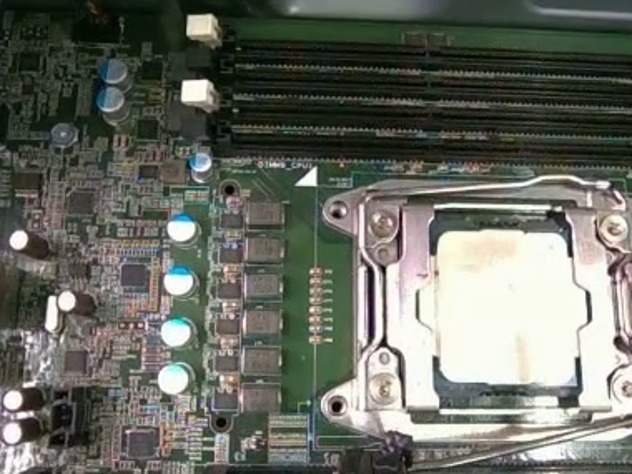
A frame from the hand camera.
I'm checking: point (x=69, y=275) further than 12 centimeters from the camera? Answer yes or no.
yes
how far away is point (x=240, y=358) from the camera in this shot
It's about 18.5 centimeters away.
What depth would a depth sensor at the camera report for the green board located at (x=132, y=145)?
That's 19.9 centimeters.
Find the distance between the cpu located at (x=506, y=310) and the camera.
Depth: 18.7 centimeters.
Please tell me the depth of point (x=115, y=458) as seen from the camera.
Estimated at 18.2 centimeters.
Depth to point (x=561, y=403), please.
Roughly 18.6 centimeters.
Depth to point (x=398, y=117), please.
Roughly 20.2 centimeters.
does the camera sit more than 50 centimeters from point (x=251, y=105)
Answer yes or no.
no
